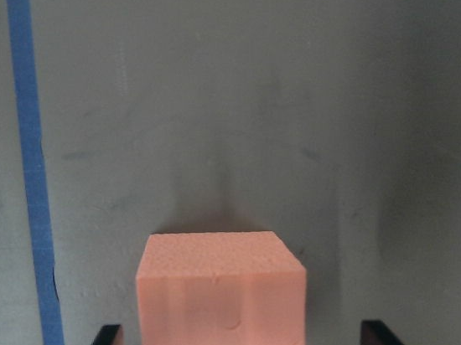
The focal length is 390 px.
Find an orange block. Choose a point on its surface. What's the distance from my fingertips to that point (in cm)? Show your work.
Where the fingertips would meet: at (239, 331), depth ≈ 16.0 cm
Orange block: at (222, 295), depth ≈ 13.2 cm
Ahead = object depth − fingertip depth = 13.2 − 16.0 = -2.8 cm
Right of the fingertips ≈ -0.8 cm
Down from the fingertips ≈ -2.3 cm
Distance = √(ahead² + right² + down²) = √((-2.8)² + (-0.8)² + (-2.3)²) = 3.7 cm
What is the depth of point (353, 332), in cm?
20.0
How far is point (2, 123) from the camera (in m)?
0.178
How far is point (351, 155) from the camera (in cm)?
18.9
